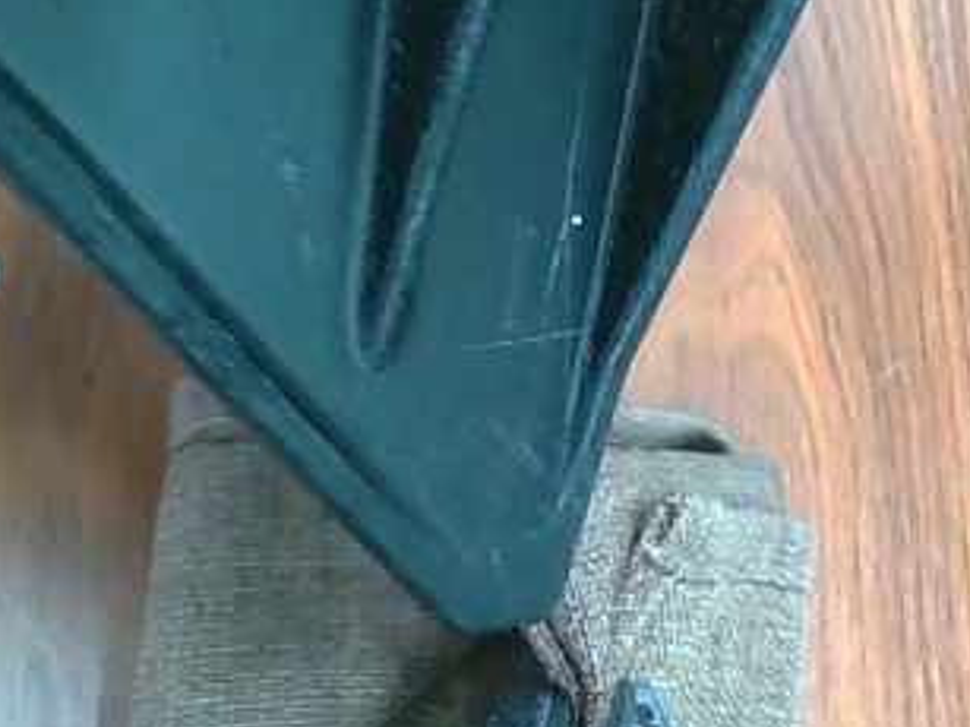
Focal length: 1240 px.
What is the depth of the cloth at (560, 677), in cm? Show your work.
Actual size ≈ 8.3 cm
Edges: (142, 655), (801, 691)
Size in the image = √((801 - 142)² + (691 - 655)²) = 660 px
Distance from the camera = focal length × actual size / size in the image = 1240 × 8.3 / 660 = 15.6 cm
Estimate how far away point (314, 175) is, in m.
0.085
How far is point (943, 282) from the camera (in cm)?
23.8
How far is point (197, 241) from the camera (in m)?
0.082
